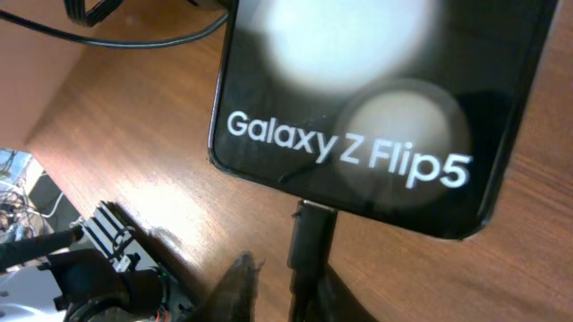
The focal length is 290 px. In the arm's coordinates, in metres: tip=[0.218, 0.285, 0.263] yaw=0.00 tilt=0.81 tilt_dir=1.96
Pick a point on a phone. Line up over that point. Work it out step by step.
Phone: at (372, 88)
Going straight down, the gripper lands at: (371, 257)
Offset right in the image ≈ 0.034 m
Offset up in the image ≈ 0.043 m
Image right, in the arm's axes = (cos(yaw), sin(yaw)) = (cos(0.00), sin(0.00)) = (1.000, 0.000)
Image up, in the arm's axes = (-sin(yaw), cos(yaw)) = (0.000, 1.000)
Move = offset right * image right + offset up * image up = 0.034 * (1.000, 0.000) + 0.043 * (0.000, 1.000) = (0.034, 0.043) m
Target = tip + move = (0.218, 0.285) + (0.034, 0.043) = (0.252, 0.328) m
Length of the move = sqrt(0.034^2 + 0.043^2) = 0.055 m
Lined up already (within 0.02 m)? 0.055 >= 0.02, so no
